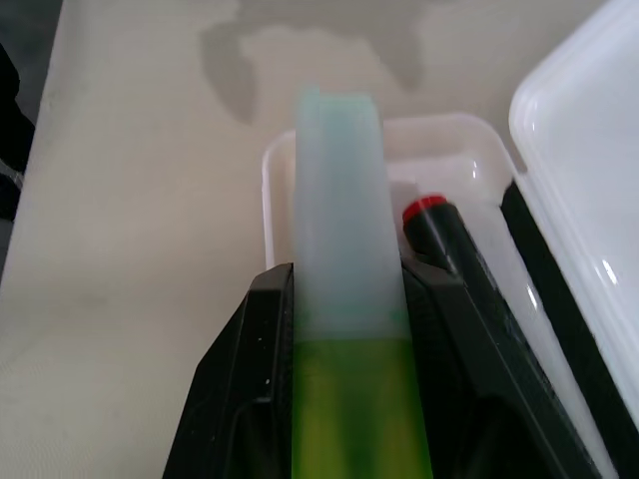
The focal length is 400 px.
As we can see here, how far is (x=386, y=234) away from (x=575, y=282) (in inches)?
2.66

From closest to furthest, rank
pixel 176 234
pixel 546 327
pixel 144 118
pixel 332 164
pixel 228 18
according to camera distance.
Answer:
pixel 332 164 → pixel 546 327 → pixel 176 234 → pixel 144 118 → pixel 228 18

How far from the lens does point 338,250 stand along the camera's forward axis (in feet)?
0.296

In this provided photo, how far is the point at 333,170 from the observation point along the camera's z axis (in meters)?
0.103

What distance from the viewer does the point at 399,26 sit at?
205 mm

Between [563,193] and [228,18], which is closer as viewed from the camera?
[563,193]

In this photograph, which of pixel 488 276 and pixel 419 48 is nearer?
pixel 488 276

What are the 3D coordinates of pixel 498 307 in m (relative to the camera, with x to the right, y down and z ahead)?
(0.047, 0.018, 0.100)

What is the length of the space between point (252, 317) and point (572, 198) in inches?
4.50

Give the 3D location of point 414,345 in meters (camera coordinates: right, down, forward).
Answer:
(0.019, 0.021, 0.077)

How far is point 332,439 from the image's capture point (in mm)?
72

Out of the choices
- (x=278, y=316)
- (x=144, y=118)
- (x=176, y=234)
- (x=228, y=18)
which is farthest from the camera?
(x=228, y=18)

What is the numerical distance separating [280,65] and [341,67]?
1.19 inches

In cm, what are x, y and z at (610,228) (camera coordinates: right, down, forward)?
(8.8, -0.3, 11.7)

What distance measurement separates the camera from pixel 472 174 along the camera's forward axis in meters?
0.153

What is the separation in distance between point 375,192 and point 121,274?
9.7cm

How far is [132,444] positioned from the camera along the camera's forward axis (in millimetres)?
114

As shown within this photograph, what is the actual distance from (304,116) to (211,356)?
2.94 inches

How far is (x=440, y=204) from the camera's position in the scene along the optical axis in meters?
0.132

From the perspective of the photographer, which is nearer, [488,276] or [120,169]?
[488,276]

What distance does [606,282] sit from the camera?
116 mm

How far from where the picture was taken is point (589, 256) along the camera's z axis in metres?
0.120

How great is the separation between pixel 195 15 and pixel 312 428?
0.220 metres
